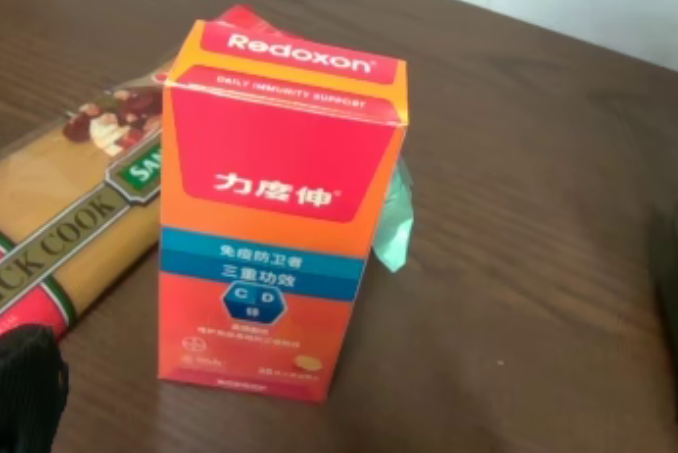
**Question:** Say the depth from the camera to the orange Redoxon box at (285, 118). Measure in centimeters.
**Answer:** 17.7cm

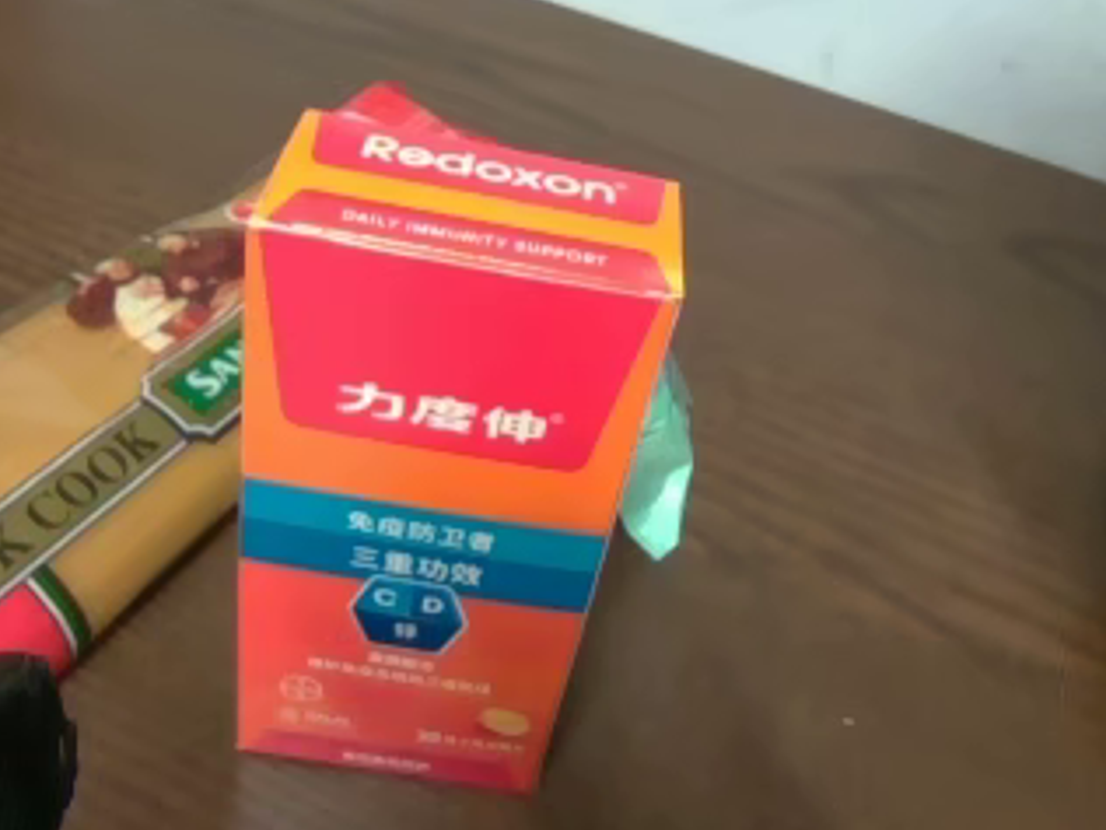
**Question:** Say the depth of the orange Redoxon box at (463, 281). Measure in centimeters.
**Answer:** 17.7cm

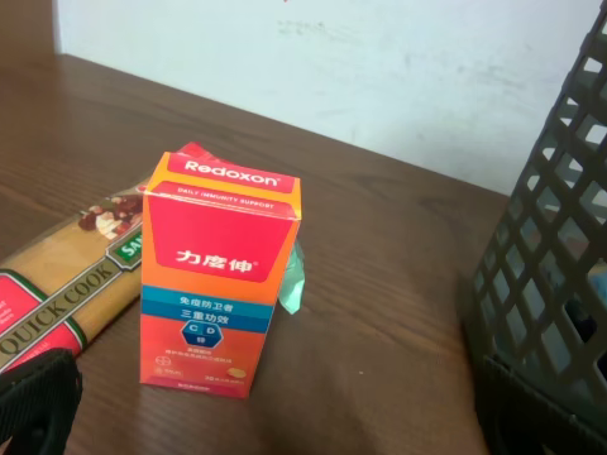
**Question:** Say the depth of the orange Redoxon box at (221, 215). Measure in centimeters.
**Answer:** 17.7cm

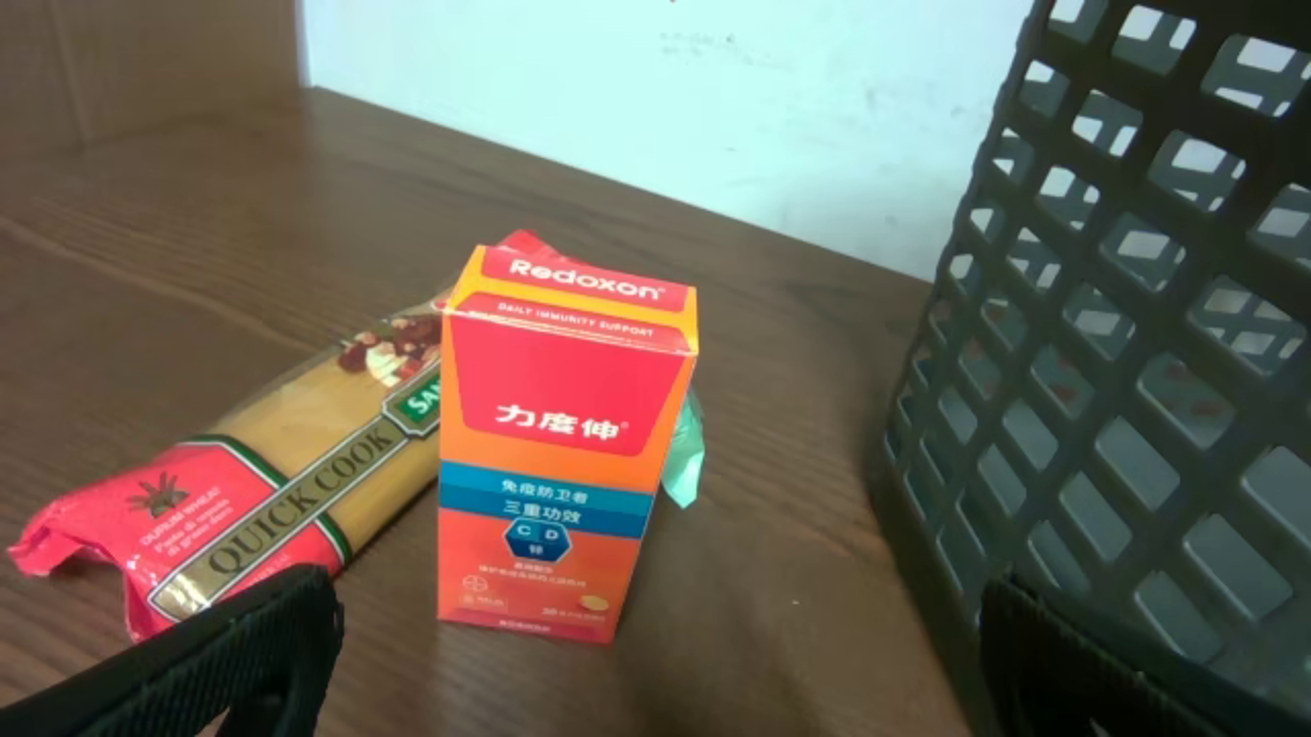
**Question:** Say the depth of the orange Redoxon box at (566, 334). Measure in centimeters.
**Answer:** 17.5cm

